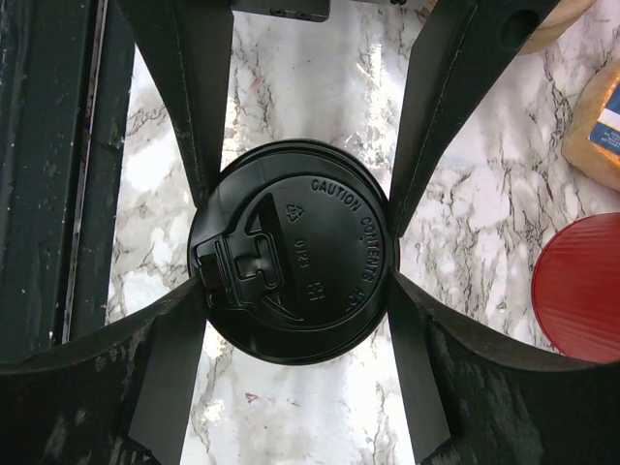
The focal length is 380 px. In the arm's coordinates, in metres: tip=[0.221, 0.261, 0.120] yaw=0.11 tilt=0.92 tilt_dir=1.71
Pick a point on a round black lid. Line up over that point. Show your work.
Round black lid: at (294, 252)
Spot straight below the gripper: (297, 284)
Gap right in the image ≈ -0.001 m
Gap up in the image ≈ 0.012 m
Image right, in the arm's axes = (cos(yaw), sin(yaw)) = (cos(0.11), sin(0.11)) = (0.994, 0.110)
Image up, in the arm's axes = (-sin(yaw), cos(yaw)) = (-0.110, 0.994)
Move = gap right · image right + gap up · image up = -0.001 · (0.994, 0.110) + 0.012 · (-0.110, 0.994) = (-0.002, 0.012) m
Target = tip + move = (0.221, 0.261) + (-0.002, 0.012) = (0.219, 0.273) m
Length of the move = √((-0.002)² + 0.012²) = 0.012 m
Lined up before moving (within 0.02 m)? 0.012 < 0.02, so yes
